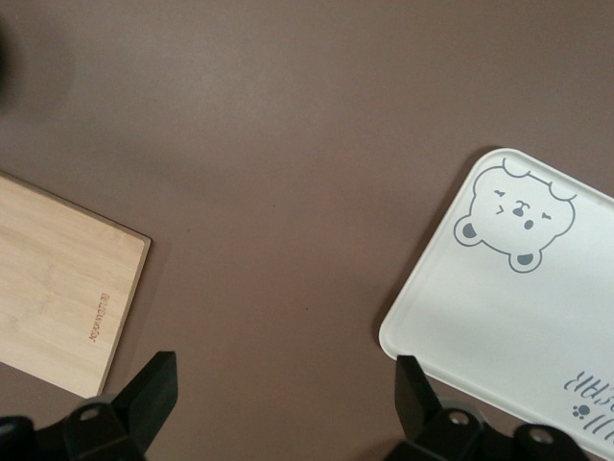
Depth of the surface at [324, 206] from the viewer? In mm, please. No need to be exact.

around 416 millimeters

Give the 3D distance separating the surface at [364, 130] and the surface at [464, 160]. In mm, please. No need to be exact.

around 112 millimeters

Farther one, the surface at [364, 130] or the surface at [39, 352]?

the surface at [39, 352]

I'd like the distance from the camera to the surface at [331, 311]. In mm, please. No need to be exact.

around 443 millimeters

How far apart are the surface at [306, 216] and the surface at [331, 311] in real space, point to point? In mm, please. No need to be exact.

around 118 millimeters

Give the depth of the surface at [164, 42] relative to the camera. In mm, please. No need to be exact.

around 390 millimeters

